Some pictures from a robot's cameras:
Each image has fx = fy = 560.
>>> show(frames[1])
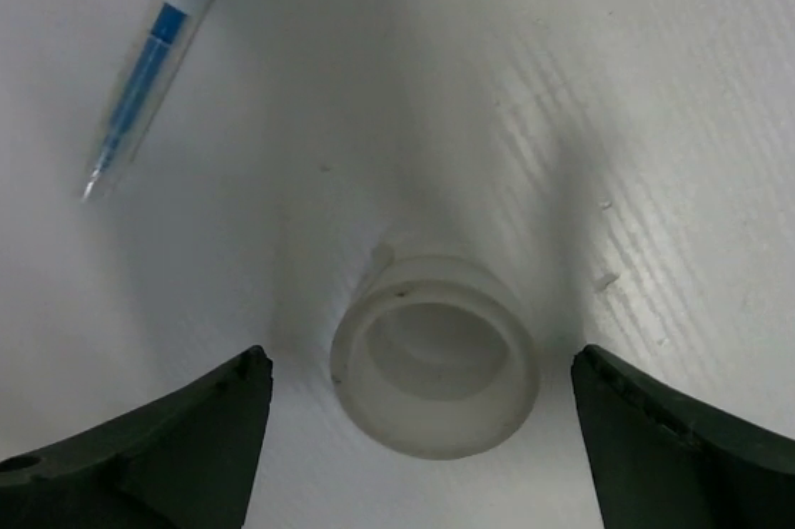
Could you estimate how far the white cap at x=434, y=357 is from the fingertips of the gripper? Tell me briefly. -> The distance from the fingertips to the white cap at x=434, y=357 is 0.5 cm.
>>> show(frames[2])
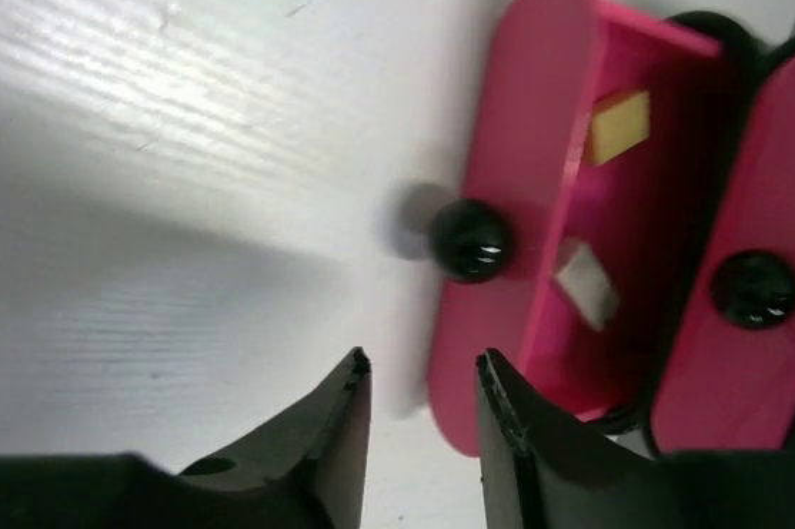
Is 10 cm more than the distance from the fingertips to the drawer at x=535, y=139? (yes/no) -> yes
